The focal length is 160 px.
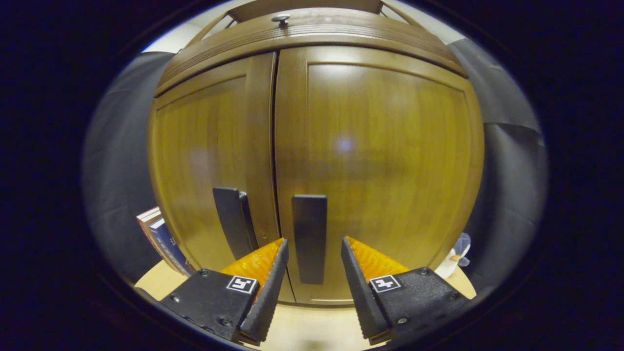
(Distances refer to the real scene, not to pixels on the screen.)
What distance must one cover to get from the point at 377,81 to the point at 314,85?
61mm

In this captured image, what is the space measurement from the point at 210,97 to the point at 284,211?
0.174 m

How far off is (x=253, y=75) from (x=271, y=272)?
193 mm

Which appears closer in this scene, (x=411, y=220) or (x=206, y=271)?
(x=206, y=271)

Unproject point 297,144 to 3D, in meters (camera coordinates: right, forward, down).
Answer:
(-0.014, 0.137, -0.035)

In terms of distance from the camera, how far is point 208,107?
133 mm

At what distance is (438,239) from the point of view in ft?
0.535

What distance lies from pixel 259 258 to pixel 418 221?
180mm

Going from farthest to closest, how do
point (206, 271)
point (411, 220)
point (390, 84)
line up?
point (411, 220) > point (390, 84) > point (206, 271)

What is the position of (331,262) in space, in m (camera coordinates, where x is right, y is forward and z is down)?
(0.025, 0.180, 0.125)

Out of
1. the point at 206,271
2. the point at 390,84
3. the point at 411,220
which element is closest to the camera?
the point at 206,271

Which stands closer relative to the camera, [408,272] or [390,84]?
[408,272]

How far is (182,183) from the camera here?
0.167 m

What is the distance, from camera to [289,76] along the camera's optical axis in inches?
4.55

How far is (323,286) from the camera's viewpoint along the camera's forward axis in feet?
0.658

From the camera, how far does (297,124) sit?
131mm

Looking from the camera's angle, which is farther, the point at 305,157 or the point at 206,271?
the point at 305,157

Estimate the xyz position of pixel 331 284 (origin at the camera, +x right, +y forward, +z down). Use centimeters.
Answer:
(3.0, 19.8, 19.4)

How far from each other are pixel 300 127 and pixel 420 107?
0.418ft

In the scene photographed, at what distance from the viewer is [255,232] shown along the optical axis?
16.3 cm

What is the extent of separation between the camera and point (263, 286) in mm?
67

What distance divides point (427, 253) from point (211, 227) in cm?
33.6

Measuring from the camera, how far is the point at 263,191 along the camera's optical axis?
148 millimetres
